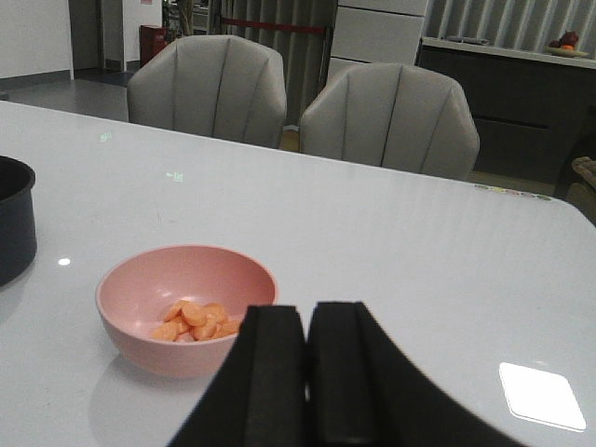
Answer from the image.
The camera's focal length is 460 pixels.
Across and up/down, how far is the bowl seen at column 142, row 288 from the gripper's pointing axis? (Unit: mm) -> 133 mm left, then 124 mm down
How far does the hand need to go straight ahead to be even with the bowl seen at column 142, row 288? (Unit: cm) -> 24 cm
